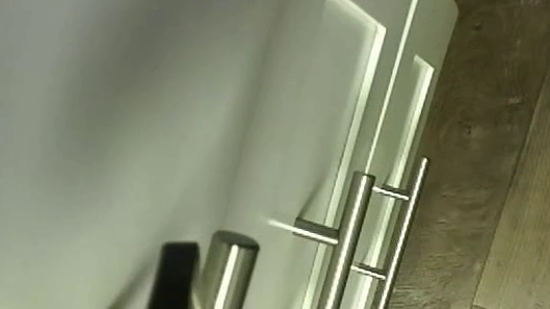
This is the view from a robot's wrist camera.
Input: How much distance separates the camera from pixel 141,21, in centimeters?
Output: around 17.8 centimeters
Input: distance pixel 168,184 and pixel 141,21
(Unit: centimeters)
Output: around 5.8 centimeters
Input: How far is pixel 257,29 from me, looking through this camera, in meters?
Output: around 0.259 meters
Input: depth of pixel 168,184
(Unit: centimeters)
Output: around 22.0 centimeters
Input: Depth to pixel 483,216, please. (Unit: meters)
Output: around 0.943 meters
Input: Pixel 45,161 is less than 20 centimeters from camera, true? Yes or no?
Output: yes
